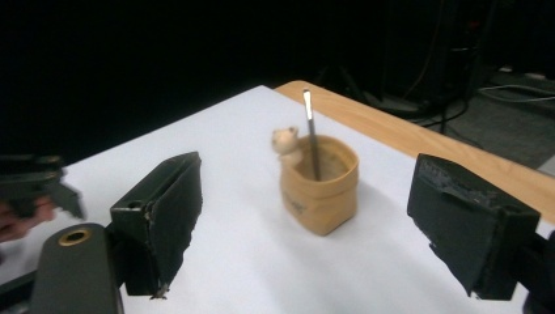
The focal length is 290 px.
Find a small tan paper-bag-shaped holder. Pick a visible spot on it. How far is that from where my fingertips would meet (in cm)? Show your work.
Where the fingertips would meet: at (299, 178), depth ≈ 11.2 cm
Small tan paper-bag-shaped holder: at (318, 200), depth ≈ 25.8 cm
Forward = object depth - fingertip depth = 25.8 - 11.2 = 14.6 cm
Right of the fingertips ≈ 2.9 cm
Down from the fingertips ≈ 3.1 cm
Total distance = √(forward² + right² + down²) = √(14.6² + 2.9² + 3.1²) = 15.2 cm
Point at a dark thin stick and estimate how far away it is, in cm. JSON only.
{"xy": [317, 161], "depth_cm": 30.2}
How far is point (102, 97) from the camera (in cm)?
94.5
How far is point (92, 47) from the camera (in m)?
0.87
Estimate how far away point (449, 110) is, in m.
1.56
